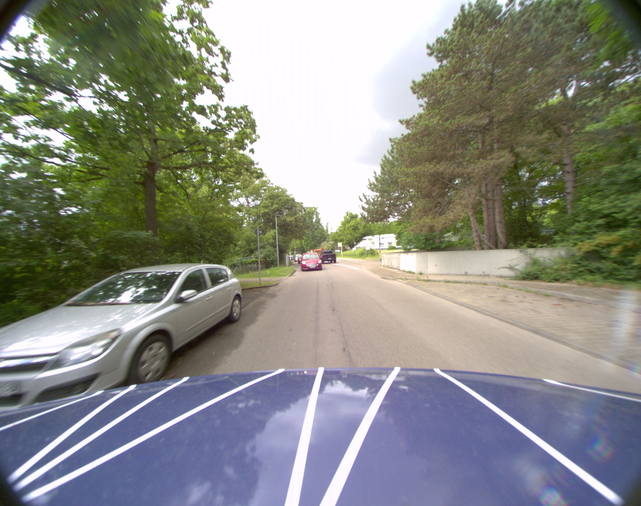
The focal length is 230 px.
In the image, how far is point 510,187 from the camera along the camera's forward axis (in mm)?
14343

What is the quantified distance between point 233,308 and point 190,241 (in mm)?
5483

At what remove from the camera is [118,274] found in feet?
18.5

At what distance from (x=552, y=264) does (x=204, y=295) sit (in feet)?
35.3

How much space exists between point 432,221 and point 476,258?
8.17 ft

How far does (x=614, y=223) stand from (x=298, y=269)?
21.2 m

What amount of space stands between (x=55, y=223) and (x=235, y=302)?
3882 mm

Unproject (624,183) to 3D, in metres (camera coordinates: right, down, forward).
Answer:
(8.39, -2.00, 6.25)

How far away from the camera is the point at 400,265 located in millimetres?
13841

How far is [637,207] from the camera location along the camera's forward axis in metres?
5.42

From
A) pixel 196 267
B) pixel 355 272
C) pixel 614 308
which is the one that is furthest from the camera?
pixel 355 272

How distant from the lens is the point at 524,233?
17.5 m

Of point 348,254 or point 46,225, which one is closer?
point 46,225

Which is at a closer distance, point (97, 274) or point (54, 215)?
point (54, 215)

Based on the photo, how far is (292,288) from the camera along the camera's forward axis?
427 inches

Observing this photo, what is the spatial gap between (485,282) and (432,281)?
194cm

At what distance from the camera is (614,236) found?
6.86 meters

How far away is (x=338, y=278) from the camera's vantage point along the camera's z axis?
1417 centimetres

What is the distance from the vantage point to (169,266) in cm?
772

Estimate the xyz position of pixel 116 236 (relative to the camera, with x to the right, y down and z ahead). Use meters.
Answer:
(-5.72, -0.54, 6.26)

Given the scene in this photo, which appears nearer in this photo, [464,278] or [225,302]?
[225,302]

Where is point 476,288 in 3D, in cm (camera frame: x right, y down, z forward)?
(581, 123, 846)

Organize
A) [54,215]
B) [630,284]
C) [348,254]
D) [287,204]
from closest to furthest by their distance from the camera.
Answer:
[54,215], [630,284], [287,204], [348,254]
